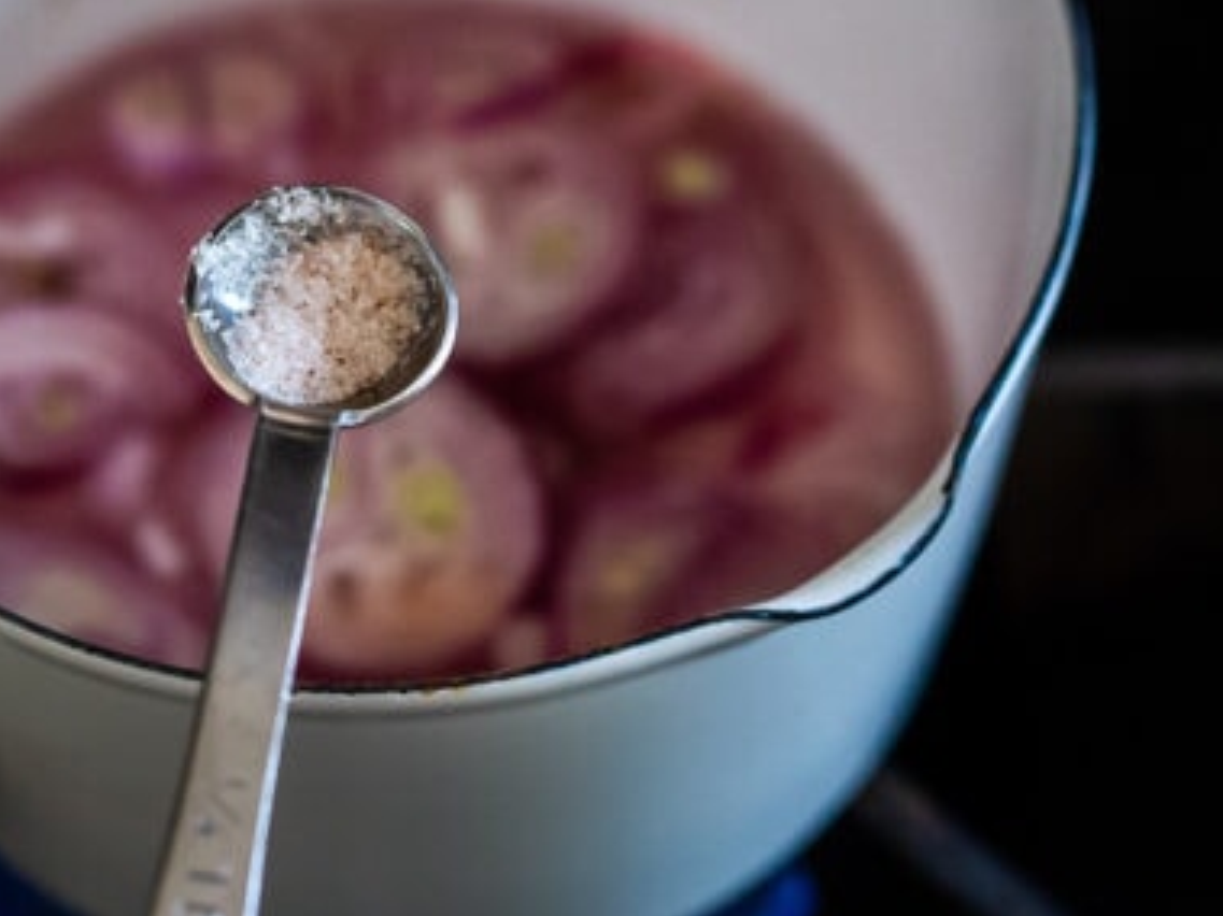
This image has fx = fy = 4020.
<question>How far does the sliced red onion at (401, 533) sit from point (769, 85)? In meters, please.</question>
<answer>approx 0.113 m</answer>
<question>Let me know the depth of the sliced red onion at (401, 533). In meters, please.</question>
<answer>The camera is 0.552 m from the sliced red onion at (401, 533).</answer>
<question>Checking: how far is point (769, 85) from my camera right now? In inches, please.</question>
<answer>The camera is 24.6 in from point (769, 85).</answer>
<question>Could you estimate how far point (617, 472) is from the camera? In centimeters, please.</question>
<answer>Close to 57.7 cm.</answer>
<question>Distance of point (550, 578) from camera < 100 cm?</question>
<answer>Yes</answer>
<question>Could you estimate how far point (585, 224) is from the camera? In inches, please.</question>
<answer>Approximately 23.9 in.</answer>
